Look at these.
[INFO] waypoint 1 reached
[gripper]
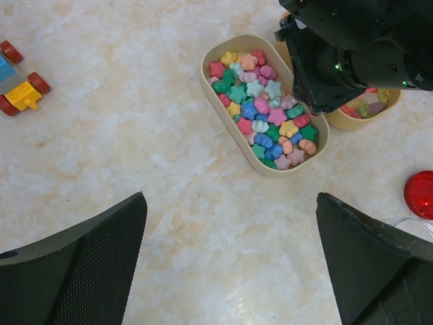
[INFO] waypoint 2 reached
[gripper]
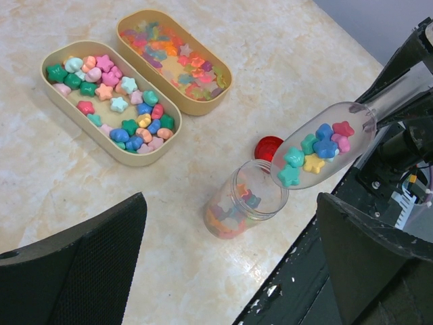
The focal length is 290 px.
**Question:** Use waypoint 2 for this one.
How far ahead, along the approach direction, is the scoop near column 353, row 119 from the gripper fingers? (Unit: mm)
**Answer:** The approach-axis offset between the TCP and the scoop near column 353, row 119 is 140 mm.

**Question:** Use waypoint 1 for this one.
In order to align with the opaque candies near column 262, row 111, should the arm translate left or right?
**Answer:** To center on the opaque candies near column 262, row 111, the arm must translate right.

